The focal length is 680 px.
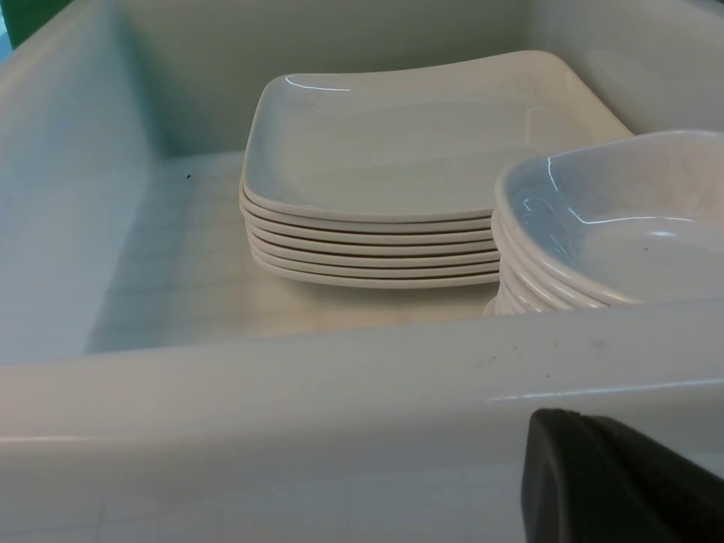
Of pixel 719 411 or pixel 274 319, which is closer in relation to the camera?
pixel 719 411

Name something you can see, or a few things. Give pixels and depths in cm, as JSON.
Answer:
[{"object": "plates", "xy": [385, 151], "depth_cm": 44.9}]

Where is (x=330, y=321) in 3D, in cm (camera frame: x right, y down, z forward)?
(-1.7, 2.8, 37.6)

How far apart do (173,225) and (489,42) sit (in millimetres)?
302

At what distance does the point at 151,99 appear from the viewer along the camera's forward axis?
56.9 cm

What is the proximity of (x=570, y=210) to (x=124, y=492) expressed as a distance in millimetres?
209

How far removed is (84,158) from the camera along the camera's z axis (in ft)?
1.395

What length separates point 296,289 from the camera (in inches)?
16.01

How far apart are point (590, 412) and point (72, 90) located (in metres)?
0.392

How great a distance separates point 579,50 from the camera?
49.9cm

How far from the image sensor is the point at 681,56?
1.231ft

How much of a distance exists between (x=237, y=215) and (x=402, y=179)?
5.55 inches

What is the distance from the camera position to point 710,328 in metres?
0.145

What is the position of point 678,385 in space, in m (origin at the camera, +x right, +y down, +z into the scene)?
(0.060, 0.022, 0.134)

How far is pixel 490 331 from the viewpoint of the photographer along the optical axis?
0.148m

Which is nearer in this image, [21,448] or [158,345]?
[21,448]

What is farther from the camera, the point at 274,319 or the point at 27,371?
the point at 274,319

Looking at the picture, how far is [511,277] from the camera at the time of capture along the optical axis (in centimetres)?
24.6
